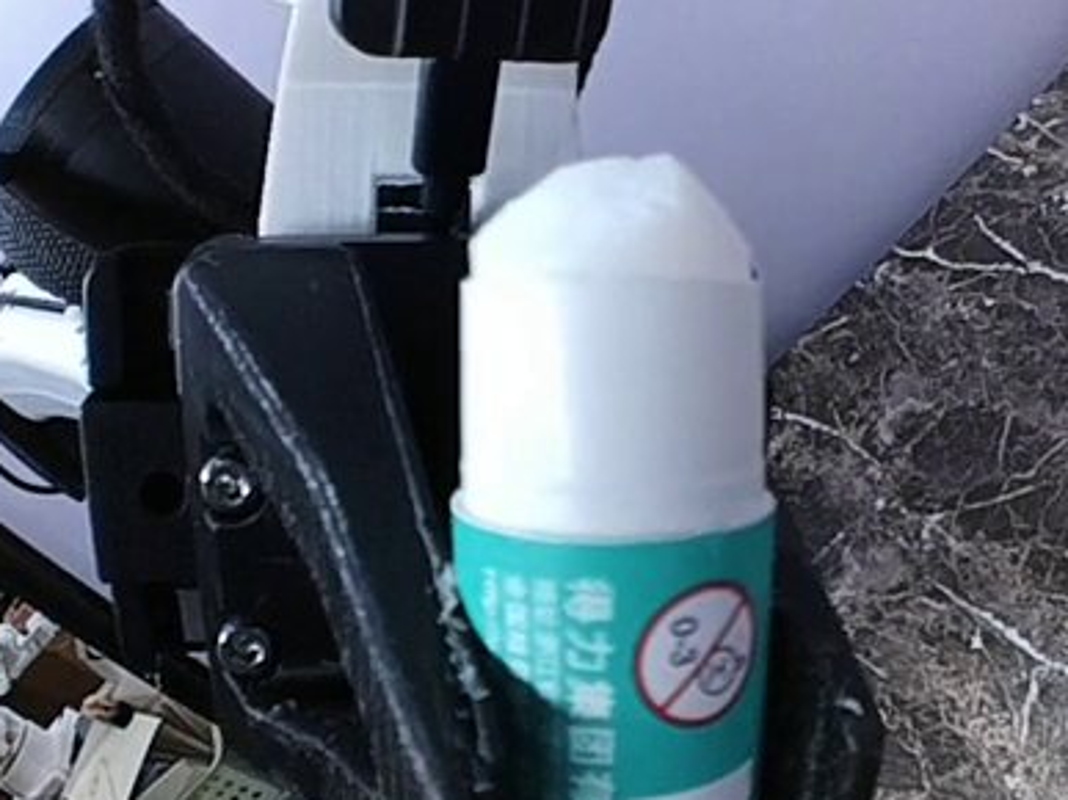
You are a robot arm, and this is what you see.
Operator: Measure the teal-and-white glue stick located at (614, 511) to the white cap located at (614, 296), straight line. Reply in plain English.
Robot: approx 1.3 centimeters
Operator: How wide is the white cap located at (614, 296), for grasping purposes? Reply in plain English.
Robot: 2.0 centimeters
